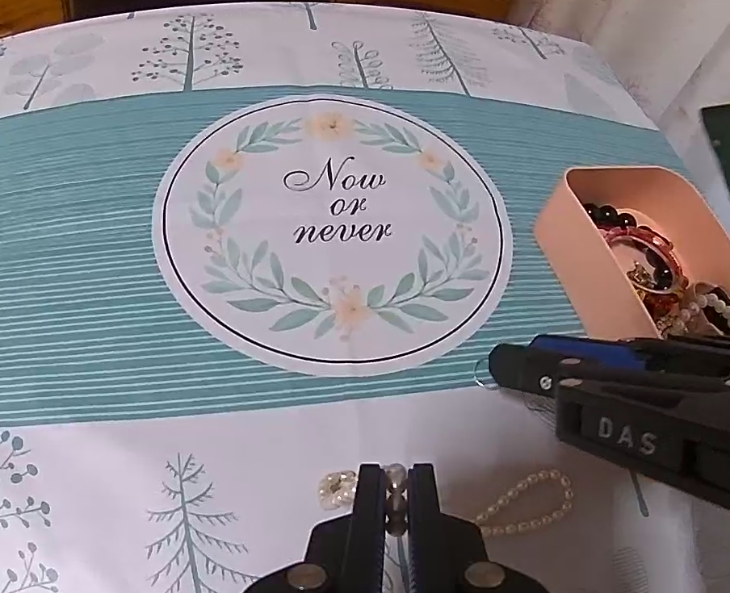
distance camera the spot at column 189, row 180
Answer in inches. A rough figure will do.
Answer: 11 inches.
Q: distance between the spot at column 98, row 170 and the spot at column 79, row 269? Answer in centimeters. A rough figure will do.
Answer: 7 centimeters.
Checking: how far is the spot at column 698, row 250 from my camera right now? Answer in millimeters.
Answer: 298 millimeters.
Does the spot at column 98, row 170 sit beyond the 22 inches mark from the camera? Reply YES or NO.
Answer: NO.
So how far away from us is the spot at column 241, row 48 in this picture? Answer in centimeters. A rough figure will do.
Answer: 35 centimeters.
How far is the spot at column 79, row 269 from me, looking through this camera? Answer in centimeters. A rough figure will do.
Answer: 23 centimeters.
